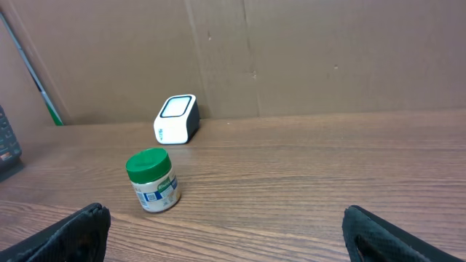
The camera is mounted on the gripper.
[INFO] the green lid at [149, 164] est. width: 2.4 inches
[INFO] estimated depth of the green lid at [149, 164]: 13.8 inches
